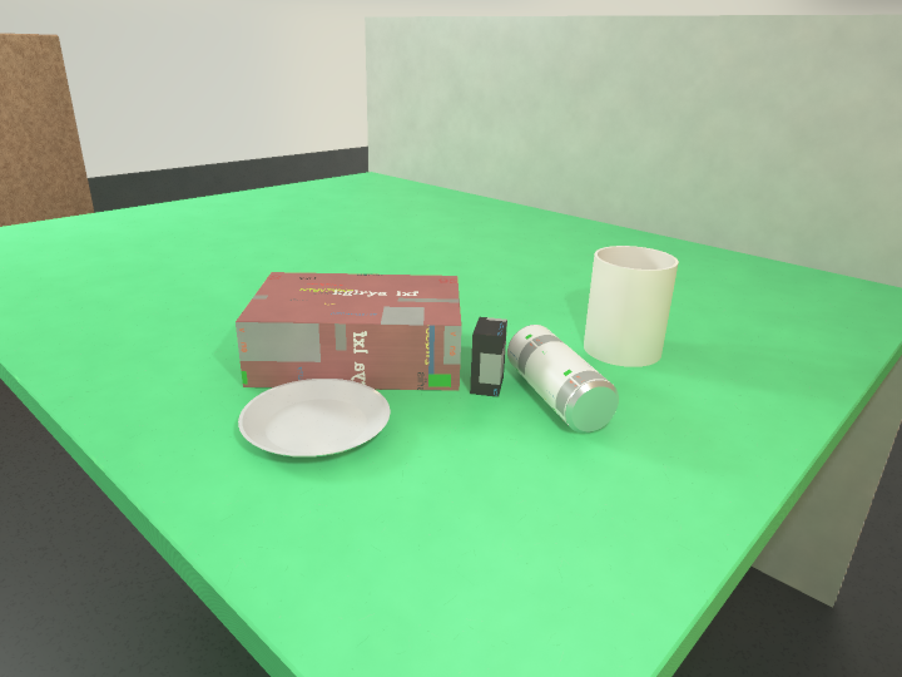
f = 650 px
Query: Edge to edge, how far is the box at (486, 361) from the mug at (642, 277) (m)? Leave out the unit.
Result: 0.12
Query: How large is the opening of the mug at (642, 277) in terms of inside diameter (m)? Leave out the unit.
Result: 0.08
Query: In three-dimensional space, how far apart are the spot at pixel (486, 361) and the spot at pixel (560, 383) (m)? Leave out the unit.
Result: 0.08
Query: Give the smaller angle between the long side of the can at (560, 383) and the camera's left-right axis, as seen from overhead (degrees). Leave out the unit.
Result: 71
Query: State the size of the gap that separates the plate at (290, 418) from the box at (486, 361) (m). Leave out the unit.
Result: 0.09
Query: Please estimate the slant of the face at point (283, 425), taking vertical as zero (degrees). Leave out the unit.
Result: 90
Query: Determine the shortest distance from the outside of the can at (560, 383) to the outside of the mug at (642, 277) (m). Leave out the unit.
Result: 0.06
